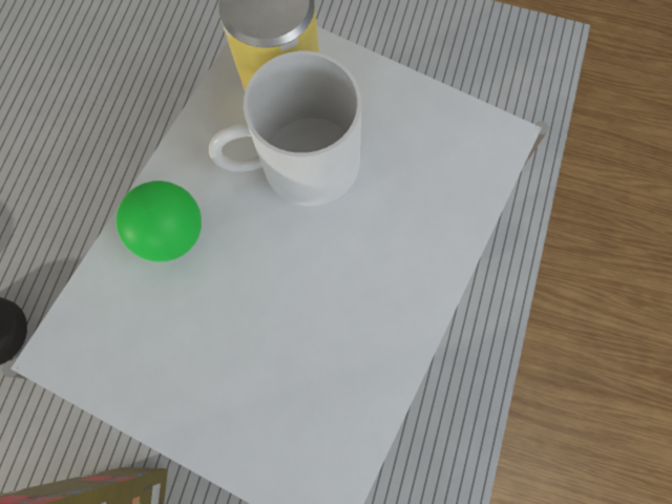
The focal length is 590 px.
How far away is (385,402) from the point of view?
1.573 feet

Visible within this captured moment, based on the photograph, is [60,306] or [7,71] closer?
[60,306]

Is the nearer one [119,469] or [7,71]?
[119,469]

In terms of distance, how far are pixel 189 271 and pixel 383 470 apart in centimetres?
38.6

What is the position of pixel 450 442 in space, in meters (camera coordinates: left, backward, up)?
(-0.145, -0.742, -0.241)

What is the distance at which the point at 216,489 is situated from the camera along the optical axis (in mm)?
736

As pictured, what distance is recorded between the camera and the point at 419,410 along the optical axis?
0.75 m

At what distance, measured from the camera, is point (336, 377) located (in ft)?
1.59

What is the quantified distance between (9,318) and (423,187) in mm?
563

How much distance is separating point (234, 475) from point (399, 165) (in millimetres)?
296

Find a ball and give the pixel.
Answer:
[159,221]

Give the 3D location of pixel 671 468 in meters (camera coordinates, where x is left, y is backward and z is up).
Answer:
(-0.805, -1.389, -0.520)

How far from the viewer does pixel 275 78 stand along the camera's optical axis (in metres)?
0.47

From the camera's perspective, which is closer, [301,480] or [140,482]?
[301,480]

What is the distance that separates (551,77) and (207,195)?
59.8 cm

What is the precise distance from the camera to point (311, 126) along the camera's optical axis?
0.54m

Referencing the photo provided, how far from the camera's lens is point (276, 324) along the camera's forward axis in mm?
499

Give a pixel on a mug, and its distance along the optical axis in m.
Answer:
(299, 122), 0.545 m

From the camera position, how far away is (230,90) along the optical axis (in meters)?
0.56
